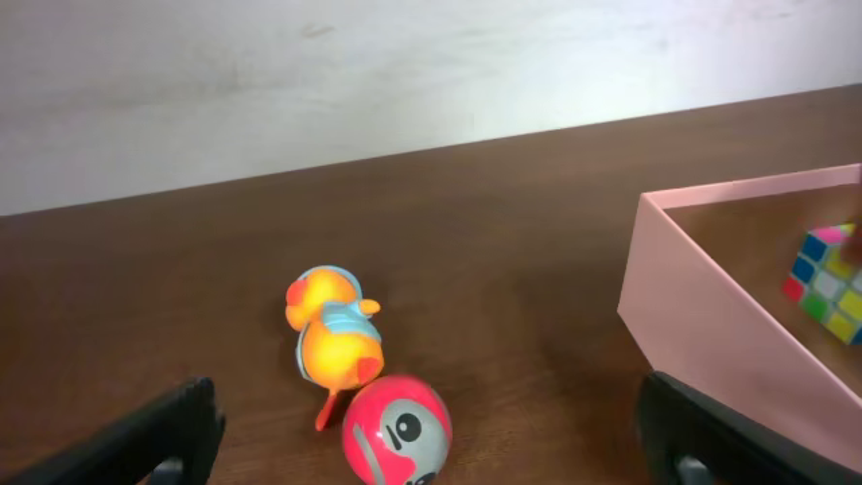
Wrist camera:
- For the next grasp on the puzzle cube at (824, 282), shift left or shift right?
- Right
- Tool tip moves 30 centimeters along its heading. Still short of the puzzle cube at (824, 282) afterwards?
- No
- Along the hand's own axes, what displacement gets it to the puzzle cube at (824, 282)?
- Right: 25.9 centimeters, down: 7.7 centimeters, forward: 17.6 centimeters
